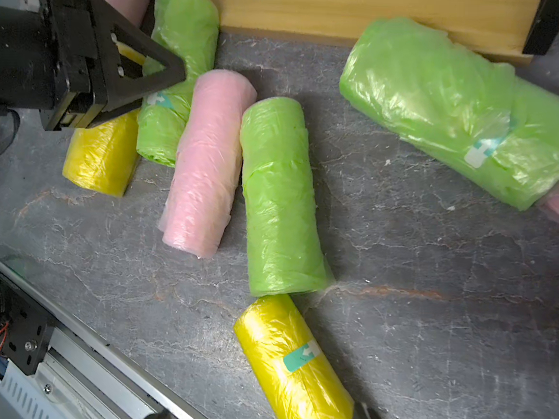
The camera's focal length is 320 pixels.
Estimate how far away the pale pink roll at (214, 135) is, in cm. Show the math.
Actual size ≈ 14.2 cm
Edge pixels: (186, 251), (231, 71)
Size in the image = √((231 - 186)² + (251 - 71)²) = 186 px
Depth = focal length · actual size / size in the image = 320 · 14.2 / 186 = 24.4 cm
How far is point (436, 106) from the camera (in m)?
0.19
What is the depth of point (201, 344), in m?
0.29
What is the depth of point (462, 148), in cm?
19.1
